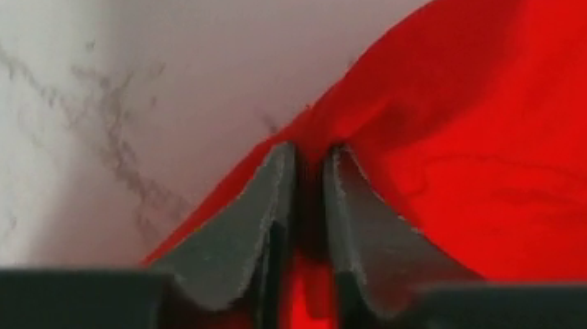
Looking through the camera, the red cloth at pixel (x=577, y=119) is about 11 inches away.
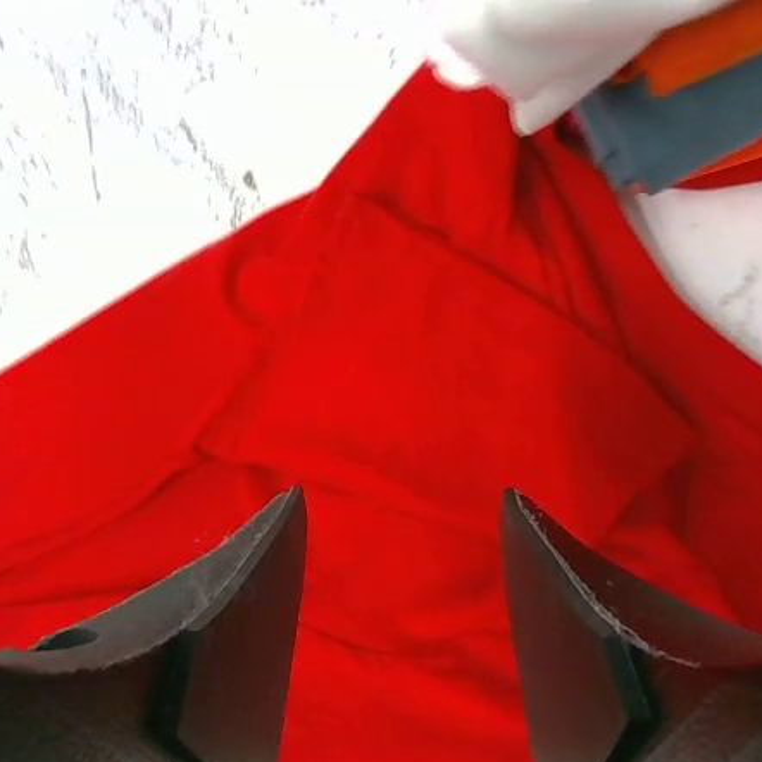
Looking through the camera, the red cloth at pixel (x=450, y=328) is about 10 inches away.
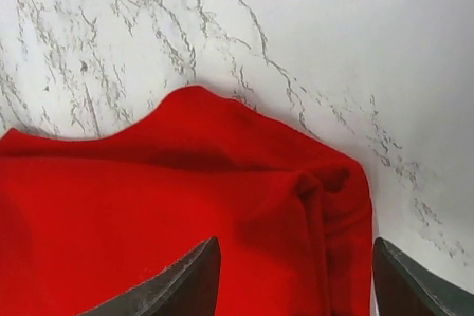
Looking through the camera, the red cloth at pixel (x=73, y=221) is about 9 inches away.
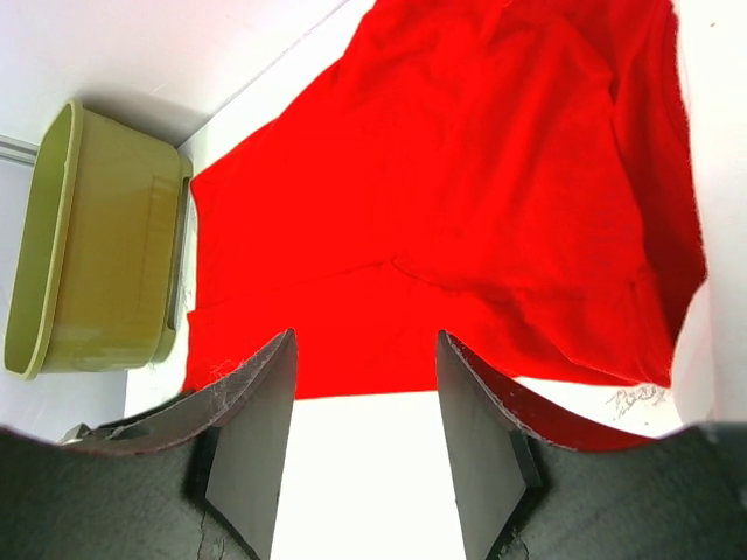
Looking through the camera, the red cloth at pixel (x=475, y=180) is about 13 inches away.
